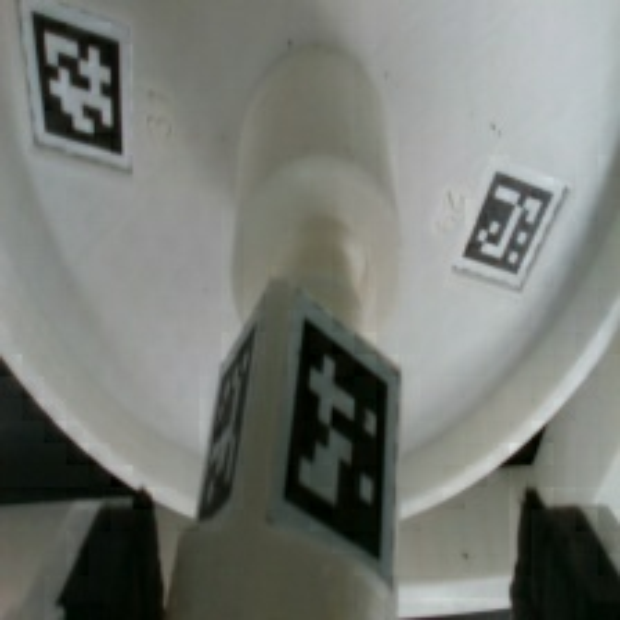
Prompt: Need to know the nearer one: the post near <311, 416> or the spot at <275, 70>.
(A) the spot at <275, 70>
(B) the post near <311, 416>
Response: B

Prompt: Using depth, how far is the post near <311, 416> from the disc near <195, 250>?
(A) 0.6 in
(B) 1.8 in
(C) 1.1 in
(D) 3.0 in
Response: D

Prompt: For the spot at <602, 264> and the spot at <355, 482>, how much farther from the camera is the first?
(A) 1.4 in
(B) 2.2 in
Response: B

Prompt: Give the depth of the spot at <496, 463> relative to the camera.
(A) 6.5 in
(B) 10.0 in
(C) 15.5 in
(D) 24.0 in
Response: A

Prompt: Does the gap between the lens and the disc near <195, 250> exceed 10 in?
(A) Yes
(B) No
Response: B

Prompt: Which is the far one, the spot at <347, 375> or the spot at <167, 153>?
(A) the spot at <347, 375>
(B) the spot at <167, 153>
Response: B

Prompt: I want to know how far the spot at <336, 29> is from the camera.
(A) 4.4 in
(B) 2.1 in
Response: A

